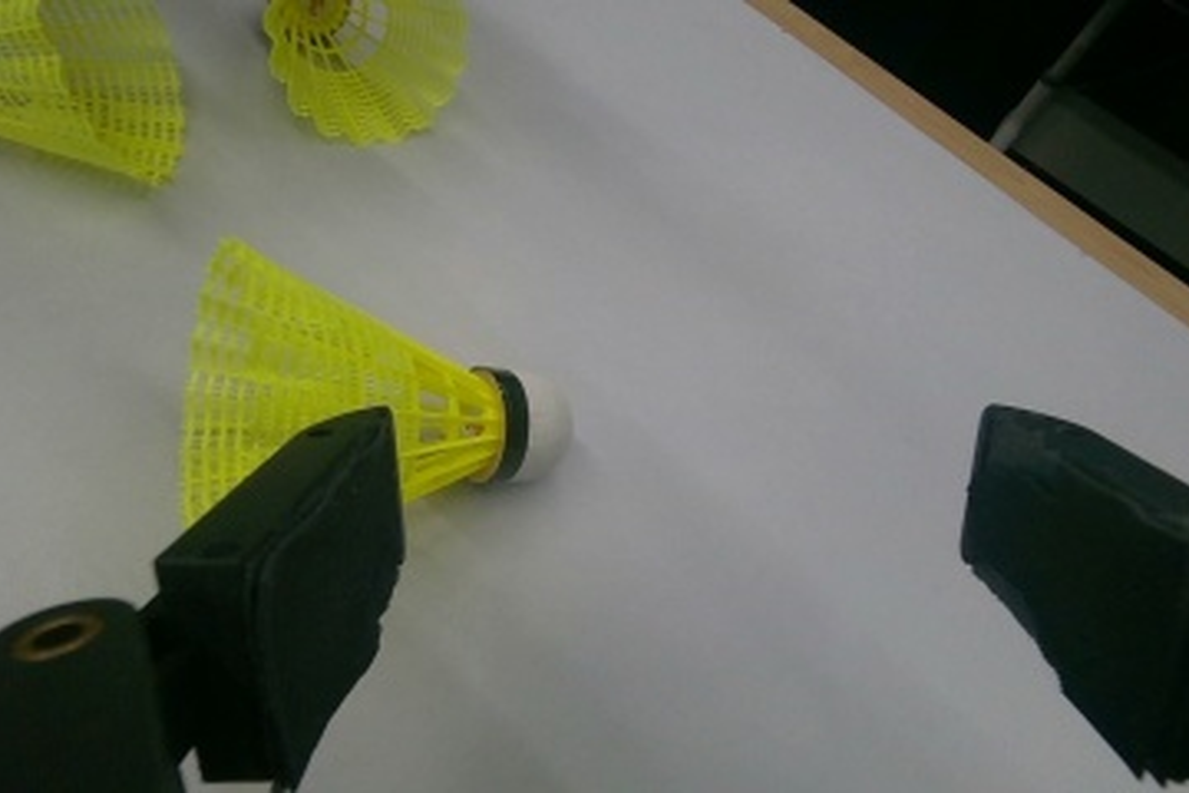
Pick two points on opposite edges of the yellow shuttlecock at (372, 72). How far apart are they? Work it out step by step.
True size ≈ 6.0 cm
Edge pixels: (275, 72), (457, 72)
Size in the image = 457 - 275 = 182 px
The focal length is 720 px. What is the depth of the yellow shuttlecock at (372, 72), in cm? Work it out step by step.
Distance = focal length * true size / size in the image = 720 * 6.0 / 182 = 23.7 cm
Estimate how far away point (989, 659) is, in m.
0.193
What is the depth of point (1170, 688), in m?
0.065
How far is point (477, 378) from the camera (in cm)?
16.0
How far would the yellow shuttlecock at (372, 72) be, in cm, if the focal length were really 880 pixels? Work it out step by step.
Distance = focal length * true size / size in the image = 880 * 6.0 / 182 = 29.0 cm
